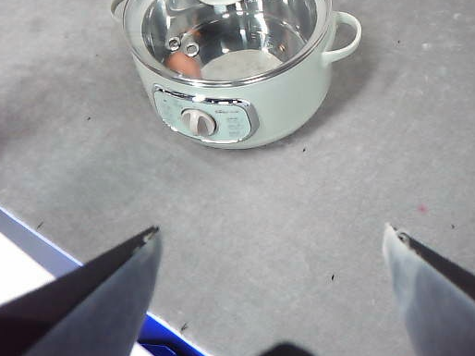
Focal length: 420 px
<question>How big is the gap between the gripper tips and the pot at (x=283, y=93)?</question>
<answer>0.340 metres</answer>
